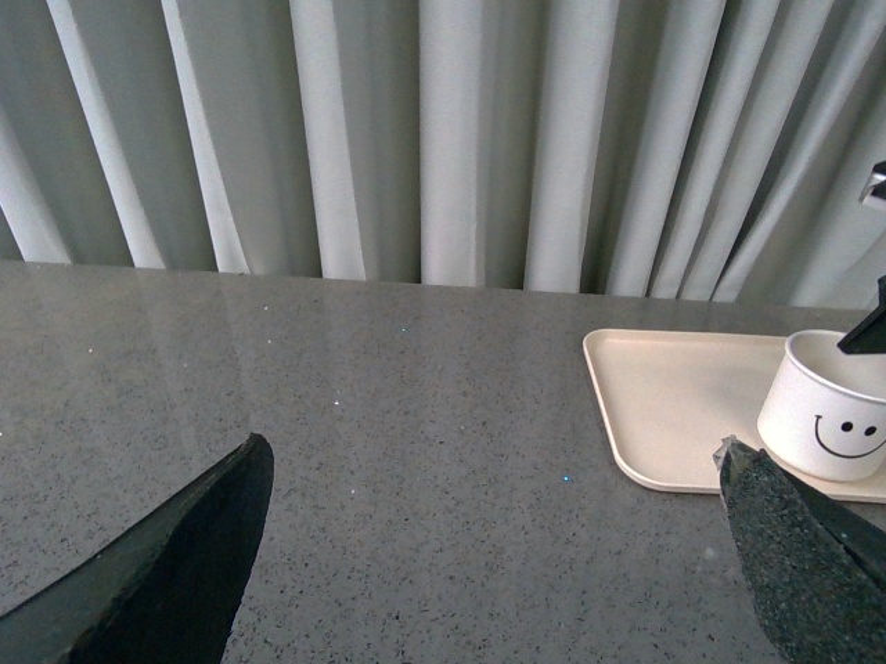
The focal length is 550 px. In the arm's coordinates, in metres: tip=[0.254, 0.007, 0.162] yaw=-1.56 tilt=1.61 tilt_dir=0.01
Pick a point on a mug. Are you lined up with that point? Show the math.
Mug: at (827, 421)
Spot straight below the gripper: below the image
Offset right in the image ≈ 0.265 m
Offset up in the image ≈ 0.227 m
Image right, in the arm's axes = (cos(yaw), sin(yaw)) = (cos(-1.56), sin(-1.56)) = (0.011, -1.000)
Image up, in the arm's axes = (-sin(yaw), cos(yaw)) = (1.000, 0.011)
Move = offset right · image right + offset up · image up = 0.265 · (0.011, -1.000) + 0.227 · (1.000, 0.011) = (0.230, -0.263) m
Goal = tip + move = (0.254, 0.007) + (0.230, -0.263) = (0.484, -0.256) m
Length of the move = √(0.230² + (-0.263)²) = 0.349 m
Lined up (within 0.02 m)? 0.349 ≥ 0.02, so no
